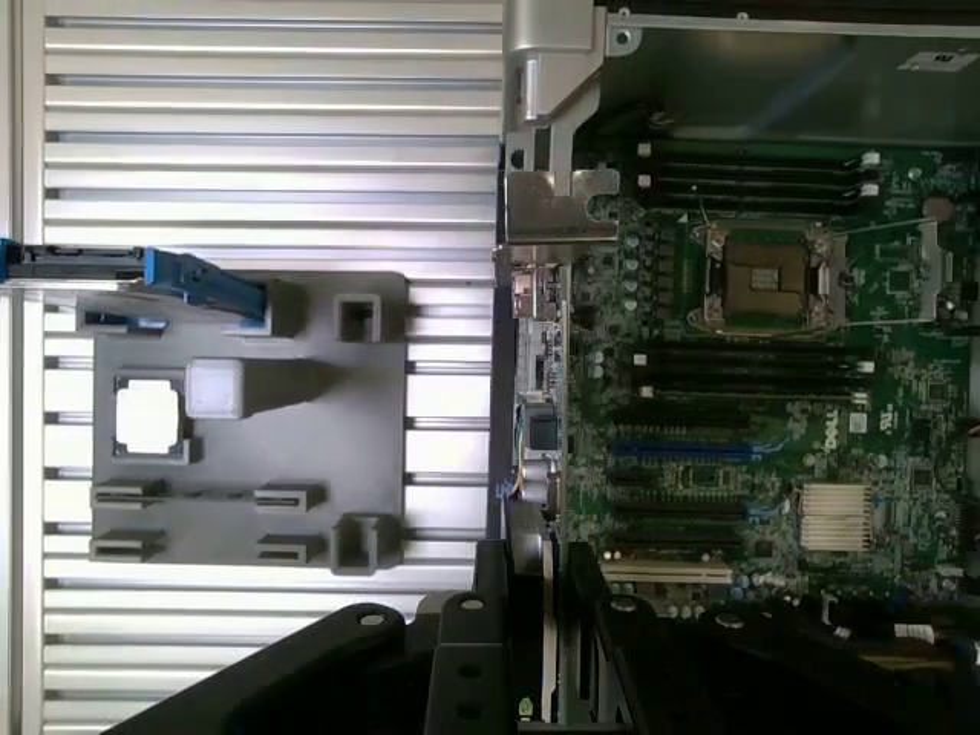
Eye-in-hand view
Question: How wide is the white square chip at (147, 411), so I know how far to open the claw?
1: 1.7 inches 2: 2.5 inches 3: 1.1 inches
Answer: 1

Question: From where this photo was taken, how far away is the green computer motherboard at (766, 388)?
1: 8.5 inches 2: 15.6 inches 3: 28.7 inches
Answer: 2

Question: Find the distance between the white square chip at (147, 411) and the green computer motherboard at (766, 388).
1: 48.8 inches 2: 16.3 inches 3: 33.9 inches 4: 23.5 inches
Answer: 2

